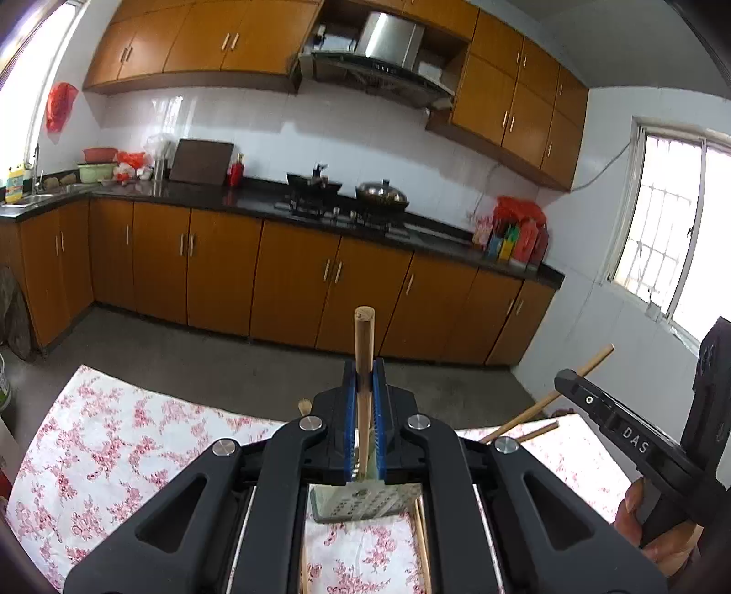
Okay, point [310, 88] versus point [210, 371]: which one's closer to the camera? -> point [210, 371]
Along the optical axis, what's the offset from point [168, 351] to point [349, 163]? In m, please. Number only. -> 0.46
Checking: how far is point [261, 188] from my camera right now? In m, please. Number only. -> 1.63
